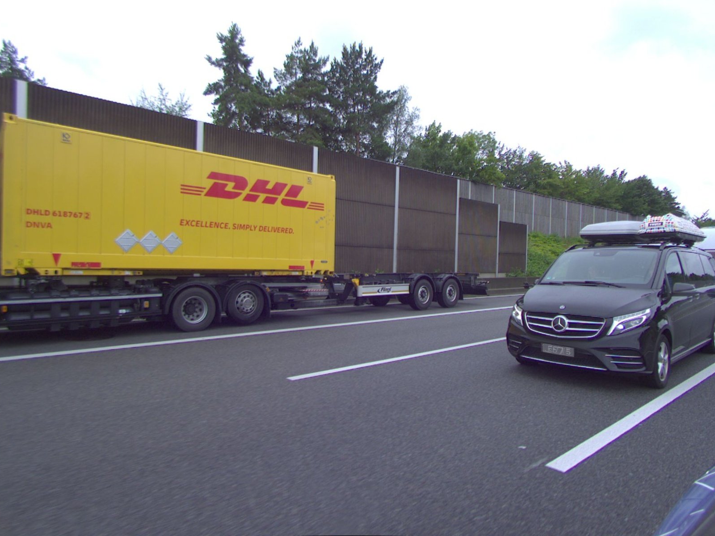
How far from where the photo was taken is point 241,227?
10649 millimetres

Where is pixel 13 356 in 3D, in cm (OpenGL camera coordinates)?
(-551, -136, -705)

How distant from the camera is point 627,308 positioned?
561cm

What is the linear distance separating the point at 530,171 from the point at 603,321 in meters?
52.8

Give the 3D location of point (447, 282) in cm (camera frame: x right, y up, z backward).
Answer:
(327, -49, -1624)

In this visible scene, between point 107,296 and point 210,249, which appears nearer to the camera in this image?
point 107,296

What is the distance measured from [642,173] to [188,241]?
88597mm

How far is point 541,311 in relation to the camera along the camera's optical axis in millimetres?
6285

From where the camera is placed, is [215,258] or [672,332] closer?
[672,332]

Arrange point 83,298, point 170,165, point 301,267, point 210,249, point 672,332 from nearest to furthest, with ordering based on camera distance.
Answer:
point 672,332
point 83,298
point 170,165
point 210,249
point 301,267

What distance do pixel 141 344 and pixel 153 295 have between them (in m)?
1.38

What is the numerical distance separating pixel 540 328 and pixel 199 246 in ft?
23.9

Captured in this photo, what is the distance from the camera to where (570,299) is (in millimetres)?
6015

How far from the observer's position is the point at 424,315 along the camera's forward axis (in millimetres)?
13312

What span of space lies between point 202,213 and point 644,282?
27.8ft

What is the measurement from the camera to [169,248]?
9.54 metres

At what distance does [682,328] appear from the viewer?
6.06 m

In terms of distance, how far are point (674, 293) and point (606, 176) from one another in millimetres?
69823

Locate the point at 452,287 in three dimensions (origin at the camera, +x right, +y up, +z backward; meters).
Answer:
(3.47, -0.70, -16.34)

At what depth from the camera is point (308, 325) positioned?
10891 millimetres

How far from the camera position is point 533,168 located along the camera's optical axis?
53600 mm

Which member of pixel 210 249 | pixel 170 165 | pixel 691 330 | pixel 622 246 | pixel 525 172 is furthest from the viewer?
pixel 525 172
